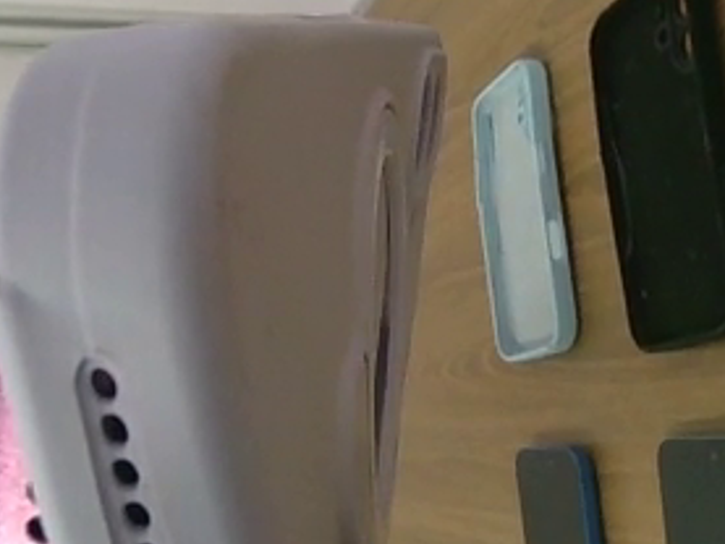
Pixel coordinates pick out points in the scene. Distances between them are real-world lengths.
> What's the straight distance from point (495,500) over to point (32,145)?
Roughly 56.9 centimeters.
> What's the straight distance from point (234,349) over to point (448,150)?
Roughly 60.6 centimeters.
> What's the straight distance from point (645,537) over to point (634,126)?
Roughly 17.9 centimeters.
> I'd like to know how much farther point (448,150) is than point (634,126) from where the camera is.
Roughly 21.2 centimeters.
> Depth of point (495,500) from the viewer?
Roughly 59.5 centimeters.
> Guess how far point (645,537) is from the lens.
Roughly 45.0 centimeters.
> What's the camera's distance to point (32,145)?
Roughly 5.1 centimeters.
> What distance is point (550,77) from the camera at?
Roughly 52.0 centimeters.
